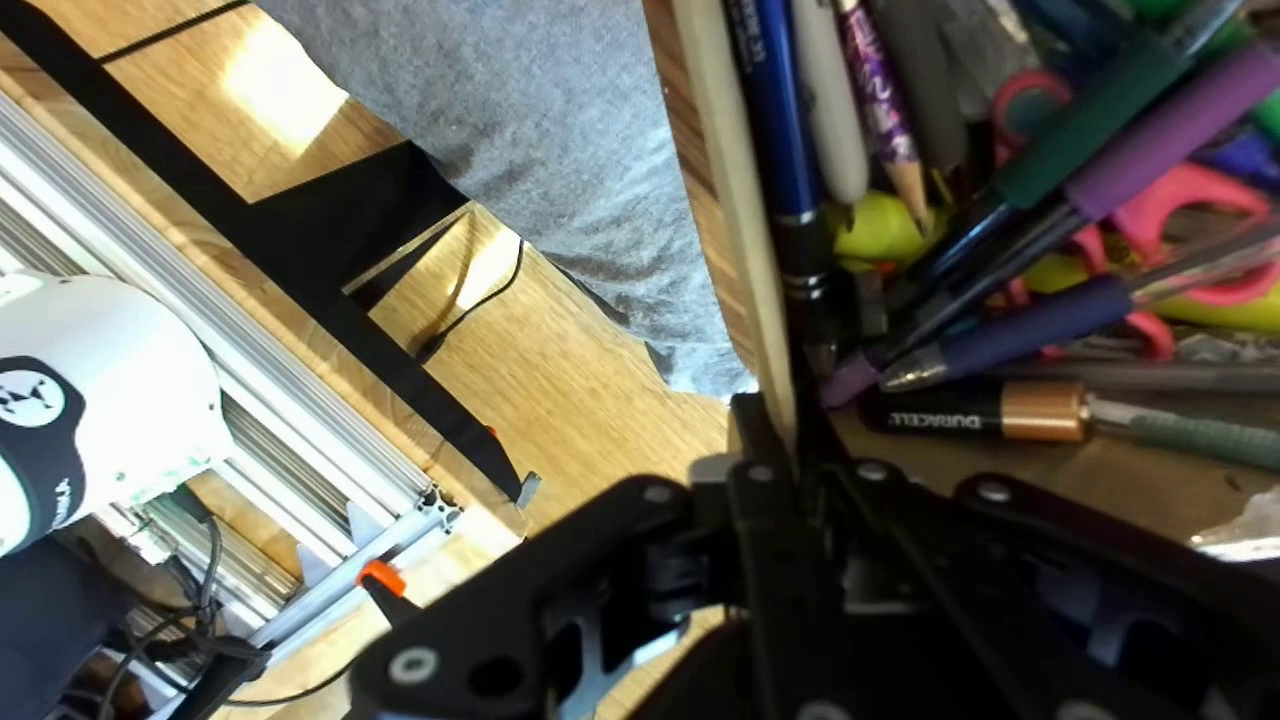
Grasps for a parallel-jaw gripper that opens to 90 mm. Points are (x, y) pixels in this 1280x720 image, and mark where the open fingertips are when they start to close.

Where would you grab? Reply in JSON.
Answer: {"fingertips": [[363, 599], [414, 574]]}

